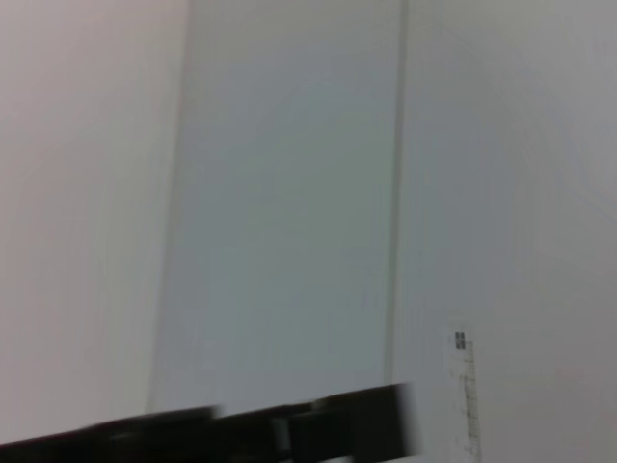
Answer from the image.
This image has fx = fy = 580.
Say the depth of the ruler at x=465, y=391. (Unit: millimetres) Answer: 426 millimetres.
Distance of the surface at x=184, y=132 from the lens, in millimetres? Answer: The surface at x=184, y=132 sits about 788 millimetres away.
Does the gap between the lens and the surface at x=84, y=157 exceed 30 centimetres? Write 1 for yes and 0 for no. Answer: 1
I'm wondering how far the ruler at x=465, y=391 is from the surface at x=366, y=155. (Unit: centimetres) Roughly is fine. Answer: Just about 22 centimetres.
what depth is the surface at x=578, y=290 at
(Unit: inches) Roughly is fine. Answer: Close to 15 inches.
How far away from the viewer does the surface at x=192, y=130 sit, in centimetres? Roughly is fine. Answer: Somewhere near 77 centimetres.
